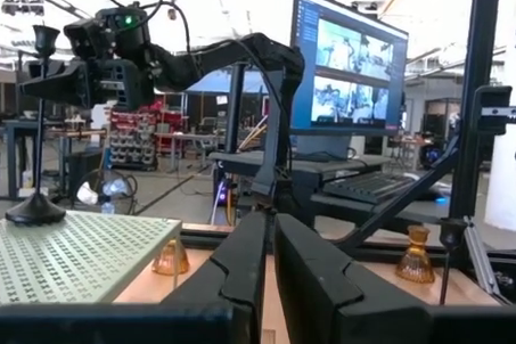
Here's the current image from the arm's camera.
Estimate how much forward motion is left before the fingertips come level with the black holder seen at column 37, row 212.
318 mm.
Find the left/right offset of the black holder seen at column 37, row 212 relative to the tips of the gripper.
265 mm left.
